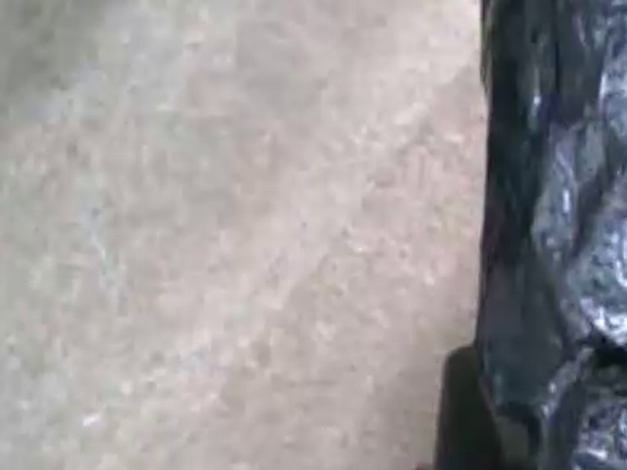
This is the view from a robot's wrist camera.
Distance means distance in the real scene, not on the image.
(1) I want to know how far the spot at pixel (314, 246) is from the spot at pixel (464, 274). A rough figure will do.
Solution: 65 millimeters.
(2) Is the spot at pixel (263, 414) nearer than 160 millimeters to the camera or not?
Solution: No.
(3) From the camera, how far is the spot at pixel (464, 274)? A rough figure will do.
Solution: 330 millimeters.
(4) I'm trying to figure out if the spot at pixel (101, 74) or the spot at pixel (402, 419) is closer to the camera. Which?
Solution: The spot at pixel (402, 419).
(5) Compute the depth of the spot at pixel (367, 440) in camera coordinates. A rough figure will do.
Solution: 320 millimeters.
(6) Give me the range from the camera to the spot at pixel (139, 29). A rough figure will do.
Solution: 381 millimeters.
